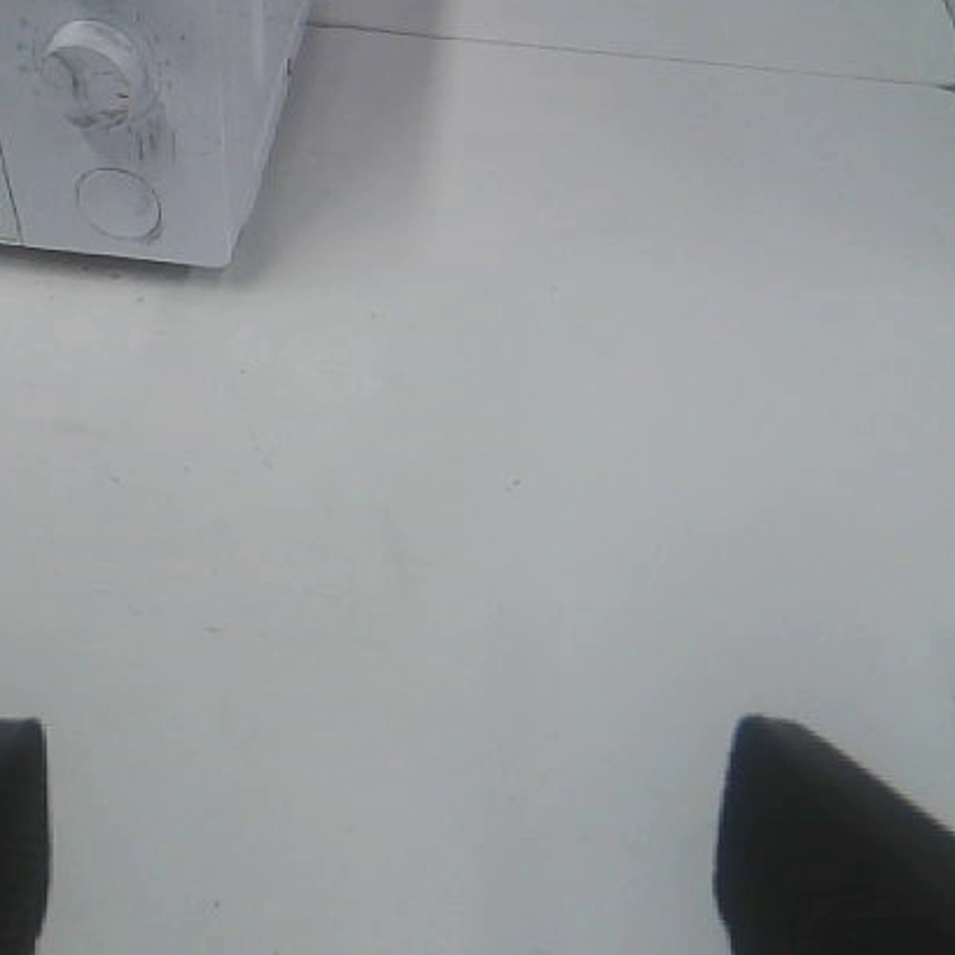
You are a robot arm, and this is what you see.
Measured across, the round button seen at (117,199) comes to 1.4 inches.
